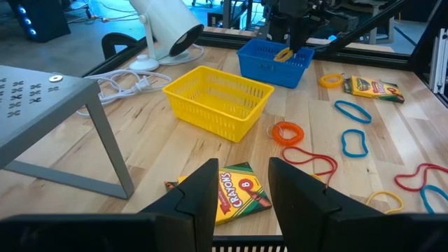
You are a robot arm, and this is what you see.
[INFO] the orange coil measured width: 2.1 inches
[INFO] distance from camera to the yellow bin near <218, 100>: 17.3 inches
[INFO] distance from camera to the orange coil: 15.2 inches
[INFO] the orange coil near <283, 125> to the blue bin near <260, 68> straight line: 6.5 inches
